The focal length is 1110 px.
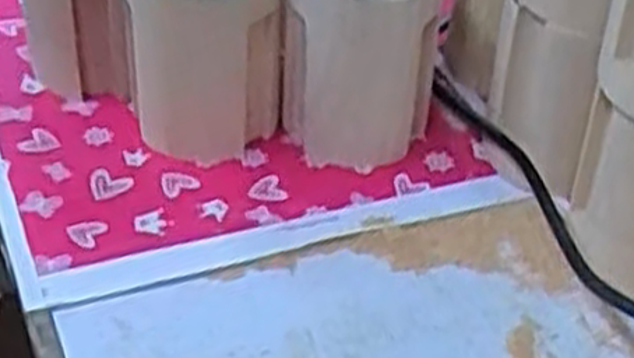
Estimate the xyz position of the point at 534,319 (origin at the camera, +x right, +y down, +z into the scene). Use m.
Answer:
(0.102, 0.066, 0.519)

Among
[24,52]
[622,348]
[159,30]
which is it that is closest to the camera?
[622,348]

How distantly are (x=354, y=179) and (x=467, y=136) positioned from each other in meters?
0.081

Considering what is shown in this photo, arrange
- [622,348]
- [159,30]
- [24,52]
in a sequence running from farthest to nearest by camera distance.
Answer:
[24,52], [159,30], [622,348]

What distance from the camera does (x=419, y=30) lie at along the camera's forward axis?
56.5 centimetres

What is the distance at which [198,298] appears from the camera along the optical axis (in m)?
0.515

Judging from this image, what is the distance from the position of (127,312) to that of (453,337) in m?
0.149

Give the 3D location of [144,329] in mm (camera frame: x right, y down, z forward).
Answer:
(-77, 67, 497)

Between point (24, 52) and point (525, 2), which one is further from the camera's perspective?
point (24, 52)

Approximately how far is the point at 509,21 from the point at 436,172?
0.091 metres

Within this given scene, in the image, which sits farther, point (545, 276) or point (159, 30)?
point (159, 30)

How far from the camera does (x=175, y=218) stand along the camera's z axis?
0.555 meters

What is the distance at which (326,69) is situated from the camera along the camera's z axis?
0.582 m

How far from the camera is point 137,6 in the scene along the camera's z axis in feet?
1.855

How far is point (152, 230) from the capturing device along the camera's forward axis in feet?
1.799

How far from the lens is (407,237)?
557 millimetres

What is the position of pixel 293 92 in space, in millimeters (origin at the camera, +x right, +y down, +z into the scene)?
(-12, -46, 601)

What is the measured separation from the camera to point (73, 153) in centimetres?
59.5

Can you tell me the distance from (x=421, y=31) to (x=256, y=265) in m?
0.146

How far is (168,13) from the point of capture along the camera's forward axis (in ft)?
1.928

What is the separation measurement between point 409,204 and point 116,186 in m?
0.152

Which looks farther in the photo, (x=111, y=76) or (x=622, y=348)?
(x=111, y=76)

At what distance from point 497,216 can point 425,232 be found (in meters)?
0.042
